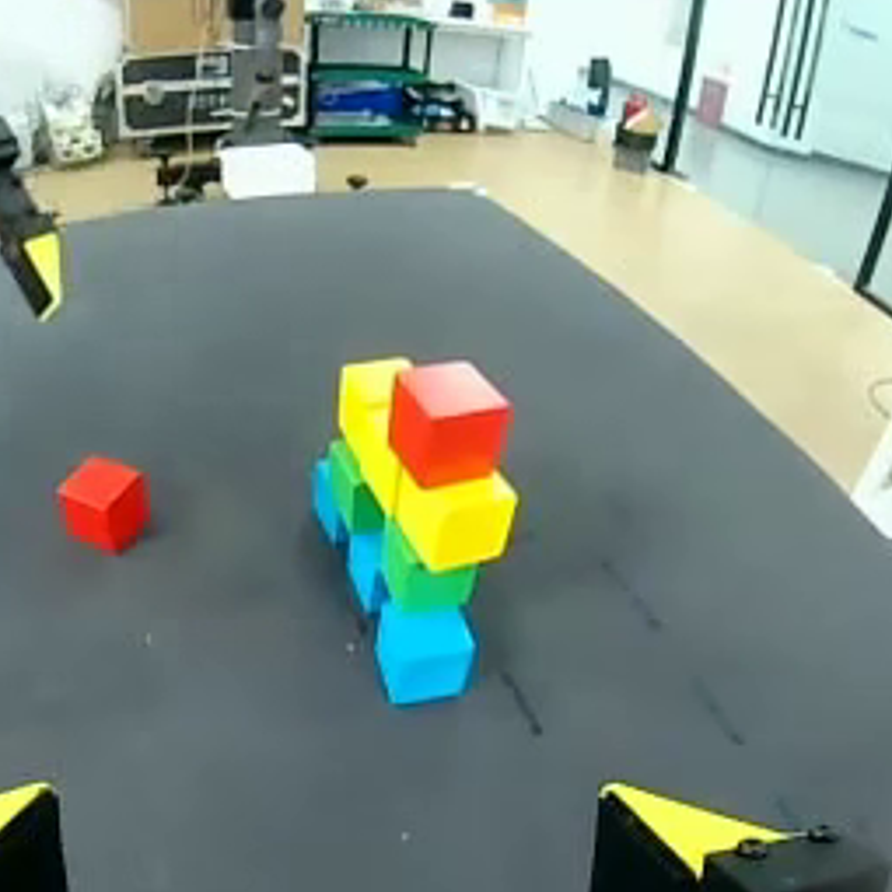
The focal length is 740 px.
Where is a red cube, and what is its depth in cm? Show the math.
Position in the image: (103, 501)
Endpoints: (88, 543), (120, 462)
Apparent span = √((120 − 88)² + (543 − 462)²) = 87 px
Real span ≈ 4.2 cm
Depth = focal length × real span ÷ apparent span = 740 × 4.2 ÷ 87 = 35.7 cm
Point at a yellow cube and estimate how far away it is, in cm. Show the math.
Position in the image: (452, 526)
Endpoints: (393, 520), (511, 524)
Apparent span = √((511 − 393)² + (524 − 520)²) = 118 px
Real span ≈ 4.3 cm
Depth = focal length × real span ÷ apparent span = 740 × 4.3 ÷ 118 = 27.0 cm
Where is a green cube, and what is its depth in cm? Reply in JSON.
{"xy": [421, 589], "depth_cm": 27.6}
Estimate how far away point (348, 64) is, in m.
3.43
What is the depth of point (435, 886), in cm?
23.5
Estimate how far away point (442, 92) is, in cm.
369.9
